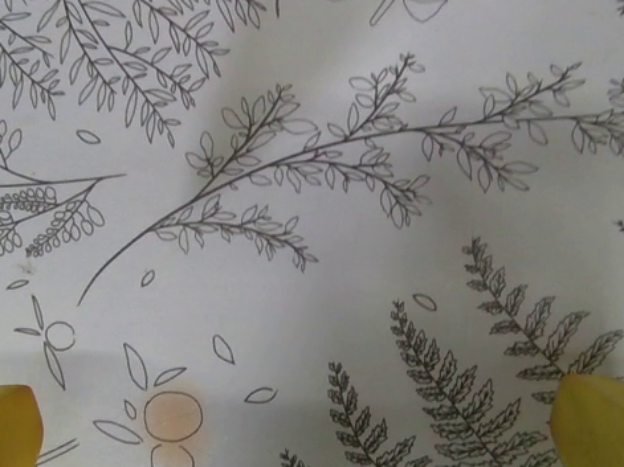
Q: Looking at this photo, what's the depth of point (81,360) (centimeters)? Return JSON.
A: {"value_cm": 11.1}
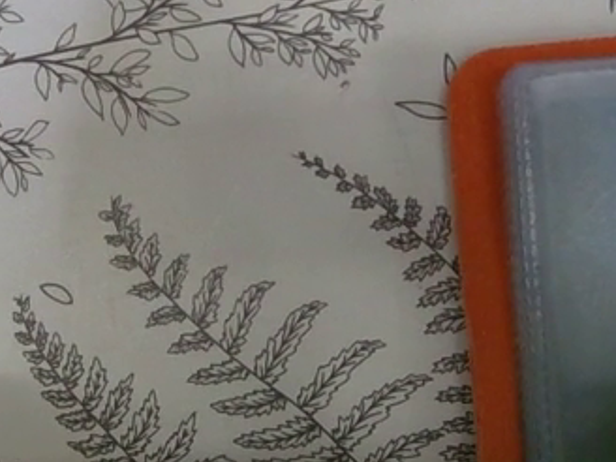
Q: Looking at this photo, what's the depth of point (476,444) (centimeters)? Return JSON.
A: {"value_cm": 10.6}
